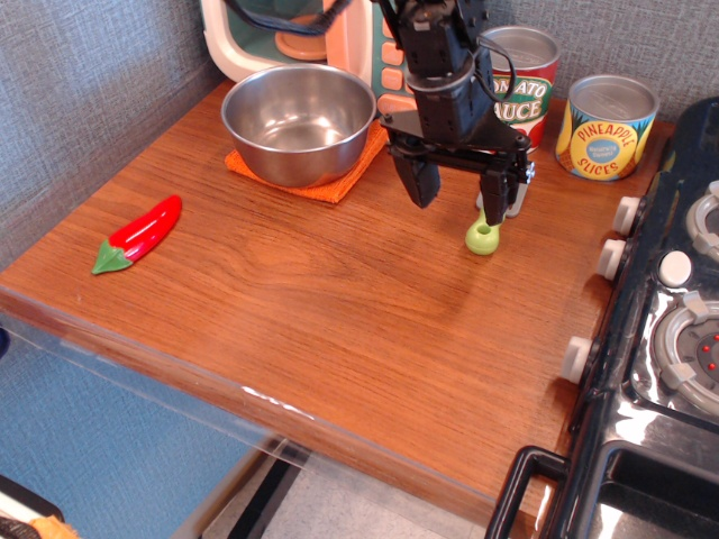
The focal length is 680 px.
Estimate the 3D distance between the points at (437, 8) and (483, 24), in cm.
3.5
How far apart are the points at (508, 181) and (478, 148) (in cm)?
2.8
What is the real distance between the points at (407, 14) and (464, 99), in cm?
5.9
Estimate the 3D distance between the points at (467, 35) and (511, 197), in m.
0.122
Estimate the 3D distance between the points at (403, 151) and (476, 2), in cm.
10.6
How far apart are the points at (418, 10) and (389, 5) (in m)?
0.016
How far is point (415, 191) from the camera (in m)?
0.463
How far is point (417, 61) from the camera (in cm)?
37.5
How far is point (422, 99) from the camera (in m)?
0.396
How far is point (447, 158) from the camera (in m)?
0.433
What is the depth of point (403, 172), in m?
0.453
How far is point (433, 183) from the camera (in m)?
0.476
